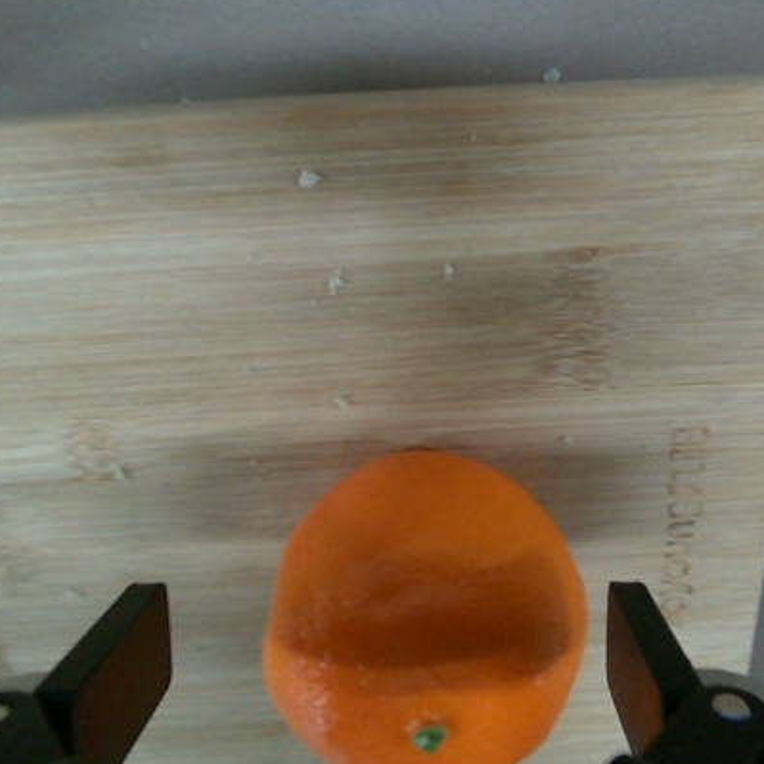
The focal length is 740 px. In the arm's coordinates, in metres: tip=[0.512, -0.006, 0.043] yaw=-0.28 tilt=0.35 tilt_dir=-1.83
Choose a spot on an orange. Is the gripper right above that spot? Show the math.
Orange: pixel (427, 621)
Going straight down, the gripper lands at: (390, 599)
Offset right in the image ≈ 0.009 m
Offset up in the image ≈ 0.010 m (measured parallel to the ground, though from here the point appears below the landing spot)
Image right, in the arm's axes = (cos(yaw), sin(yaw)) = (cos(-0.28), sin(-0.28)) = (0.961, -0.276)
Image up, in the arm's axes = (-sin(yaw), cos(yaw)) = (0.276, 0.961)
Move = offset right · image right + offset up · image up = 0.009 · (0.961, -0.276) + 0.010 · (0.276, 0.961) = (0.011, 0.007) m
New position = tip + move = (0.512, -0.006) + (0.011, 0.007) = (0.523, 0.001) m
Distance to move = √(0.011² + 0.007²) = 0.013 m
Lined up (within 0.02 m)? 0.013 < 0.02, so yes
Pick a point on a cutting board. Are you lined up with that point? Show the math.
Cutting board: pixel (127, 330)
Going straight down, the gripper lands at: (390, 599)
Offset right in the image ≈ -0.061 m
Offset up in the image ≈ 0.050 m
Image right, in the arm's axes = (cos(yaw), sin(yaw)) = (cos(-0.28), sin(-0.28)) = (0.961, -0.276)
Image up, in the arm's axes = (-sin(yaw), cos(yaw)) = (0.276, 0.961)
Move = offset right · image right + offset up · image up = -0.061 · (0.961, -0.276) + 0.050 · (0.276, 0.961) = (-0.045, 0.065) m
New position = tip + move = (0.512, -0.006) + (-0.045, 0.065) = (0.467, 0.059) m
Distance to move = √((-0.045)² + 0.065²) = 0.079 m
Lined up (within 0.02 m)? 0.079 ≥ 0.02, so no
